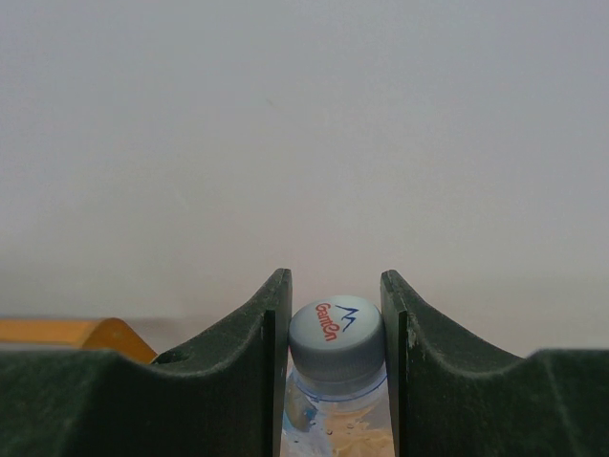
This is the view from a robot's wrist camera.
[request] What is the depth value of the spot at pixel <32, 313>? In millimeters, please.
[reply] 473 millimeters
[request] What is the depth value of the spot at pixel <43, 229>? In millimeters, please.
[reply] 362 millimeters
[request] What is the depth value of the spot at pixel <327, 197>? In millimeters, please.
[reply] 265 millimeters
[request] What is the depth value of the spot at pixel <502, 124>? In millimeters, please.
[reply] 207 millimeters
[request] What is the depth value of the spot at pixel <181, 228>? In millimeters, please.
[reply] 318 millimeters
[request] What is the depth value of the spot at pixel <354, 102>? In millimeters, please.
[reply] 218 millimeters
